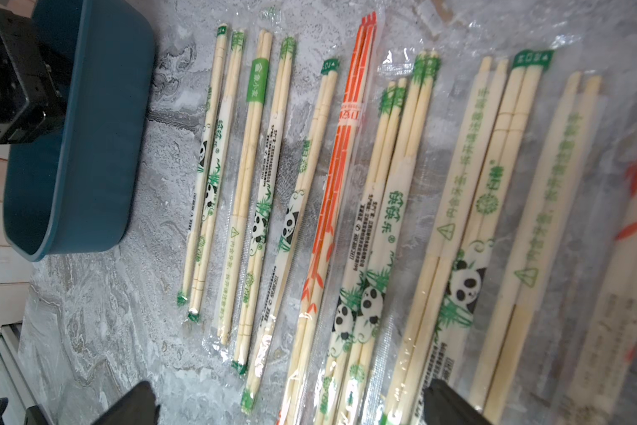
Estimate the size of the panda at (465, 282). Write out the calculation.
Actual size: about 1.5 cm
Edge pixels: (458, 305), (471, 268)
Size in the image = sqrt((471 - 458)^2 + (305 - 268)^2) = 39 px
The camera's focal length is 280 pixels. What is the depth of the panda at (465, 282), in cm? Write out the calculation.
Depth = focal length * actual size / size in the image = 280 * 1.5 / 39 = 10.8 cm
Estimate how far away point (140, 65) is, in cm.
25.8
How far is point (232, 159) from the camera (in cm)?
21.0
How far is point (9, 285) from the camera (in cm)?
50.1
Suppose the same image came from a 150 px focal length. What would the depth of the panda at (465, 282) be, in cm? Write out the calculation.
Depth = focal length * actual size / size in the image = 150 * 1.5 / 39 = 5.8 cm
